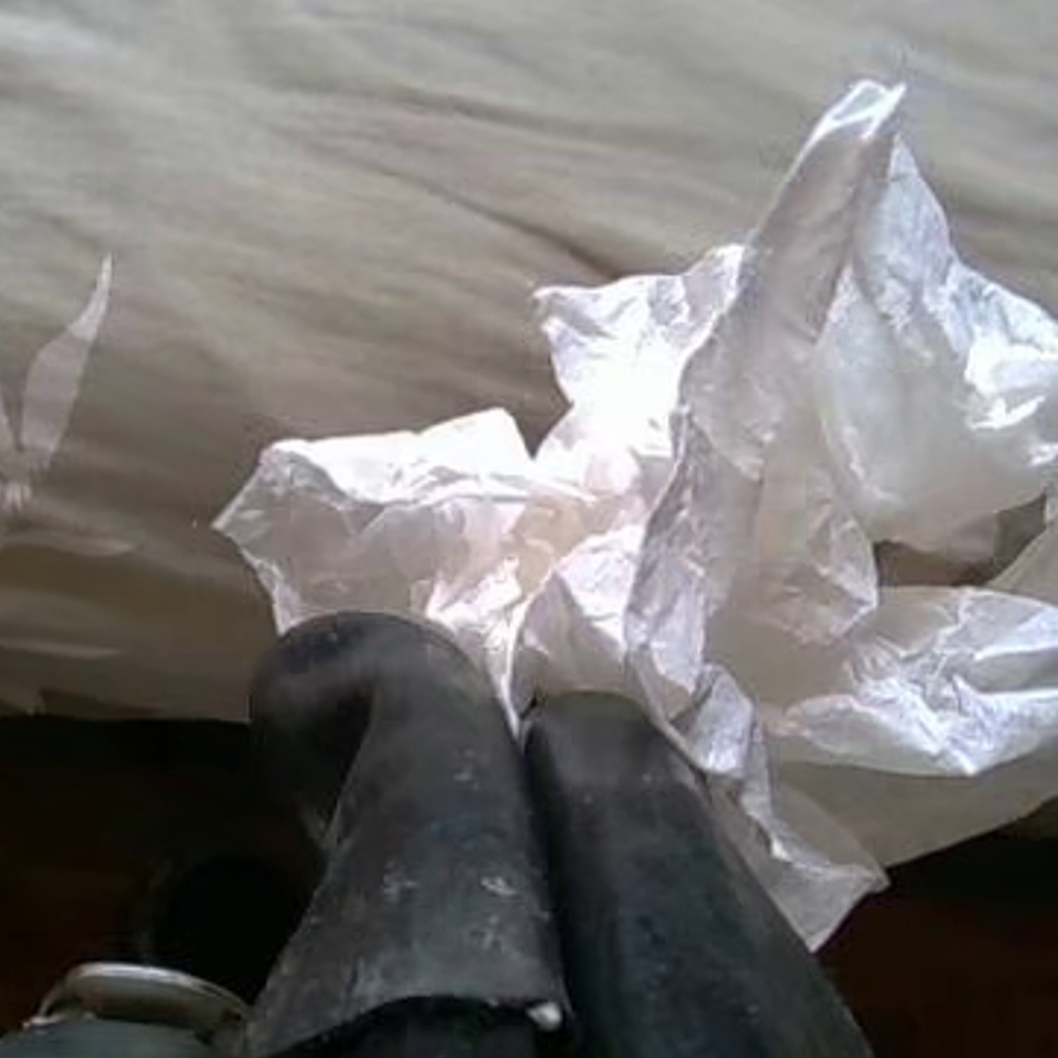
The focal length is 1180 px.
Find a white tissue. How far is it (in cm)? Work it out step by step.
Location: (813, 523)
Edges: (686, 273), (1020, 814)
Apparent size = sqrt((1020 - 686)^2 + (814 - 273)^2) = 636 px
Real size ≈ 6.4 cm
Depth = focal length * real size / apparent size = 1180 * 6.4 / 636 = 11.9 cm
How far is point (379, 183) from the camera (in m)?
0.239
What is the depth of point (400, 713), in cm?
8.0
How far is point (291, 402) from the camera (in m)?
0.243
